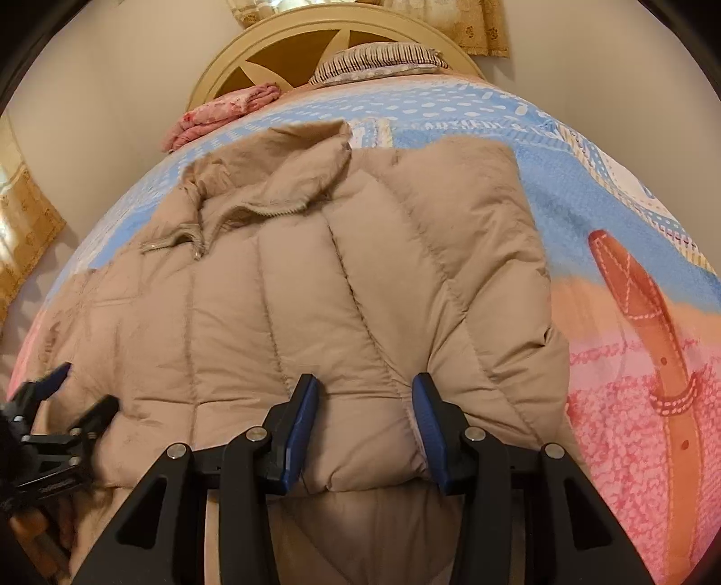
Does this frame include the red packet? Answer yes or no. No
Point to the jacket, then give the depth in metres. (316, 293), 0.14 m
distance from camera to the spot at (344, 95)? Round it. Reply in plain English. The spot at (344, 95) sits about 0.67 m away.
